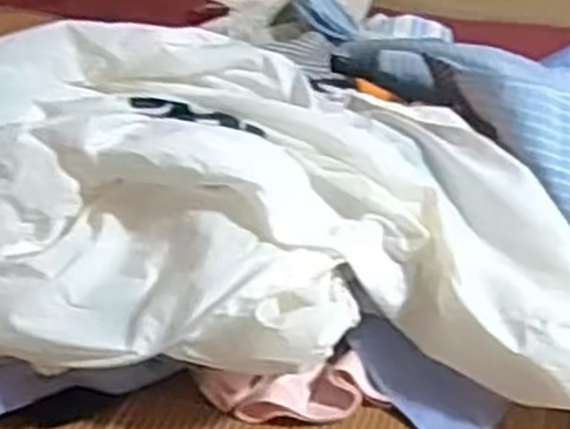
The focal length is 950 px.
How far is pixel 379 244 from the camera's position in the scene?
2.297 feet

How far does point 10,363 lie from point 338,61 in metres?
0.556

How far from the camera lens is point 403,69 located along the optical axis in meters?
0.950

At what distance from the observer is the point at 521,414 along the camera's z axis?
700 mm

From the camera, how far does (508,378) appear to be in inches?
26.98

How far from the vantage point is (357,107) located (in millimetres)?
823

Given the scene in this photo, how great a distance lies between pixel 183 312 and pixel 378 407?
172mm

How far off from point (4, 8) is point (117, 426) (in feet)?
2.569

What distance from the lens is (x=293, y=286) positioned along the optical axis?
652 millimetres

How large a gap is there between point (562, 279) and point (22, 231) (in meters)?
0.383

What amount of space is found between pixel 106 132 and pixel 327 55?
48.1 centimetres

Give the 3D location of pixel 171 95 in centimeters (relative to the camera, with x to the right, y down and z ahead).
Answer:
(-9.0, -9.4, 76.4)

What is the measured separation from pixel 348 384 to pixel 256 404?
70 mm

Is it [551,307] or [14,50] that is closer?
[551,307]

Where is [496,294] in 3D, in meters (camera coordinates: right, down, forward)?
(0.153, 0.058, 0.681)

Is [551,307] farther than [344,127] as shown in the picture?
No

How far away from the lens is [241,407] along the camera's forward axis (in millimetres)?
709

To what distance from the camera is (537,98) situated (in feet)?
2.676

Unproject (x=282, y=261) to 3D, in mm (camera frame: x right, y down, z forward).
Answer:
(-2, 32, 650)

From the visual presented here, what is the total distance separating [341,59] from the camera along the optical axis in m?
1.089
